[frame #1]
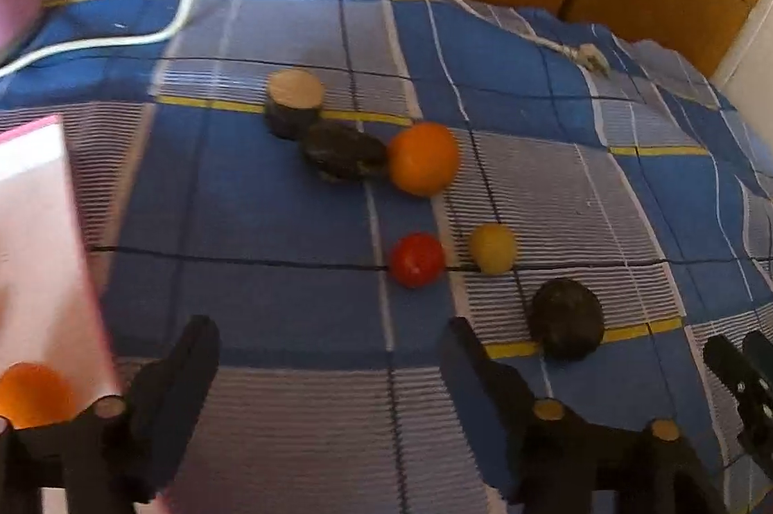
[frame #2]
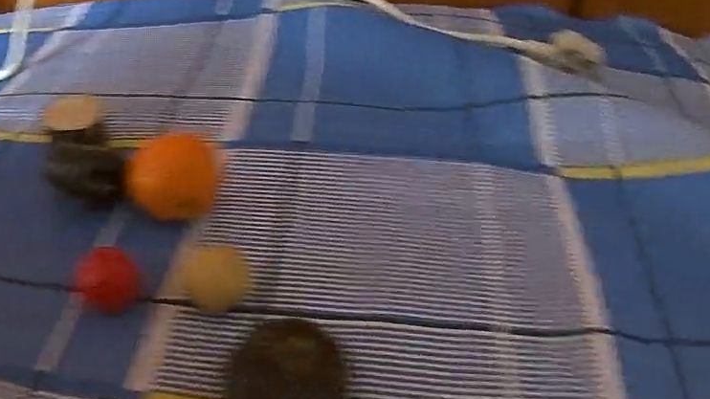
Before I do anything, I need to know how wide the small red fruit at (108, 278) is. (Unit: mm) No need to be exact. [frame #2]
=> Probably around 25 mm.
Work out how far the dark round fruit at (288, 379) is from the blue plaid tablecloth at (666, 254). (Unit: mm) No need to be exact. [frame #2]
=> They're about 193 mm apart.
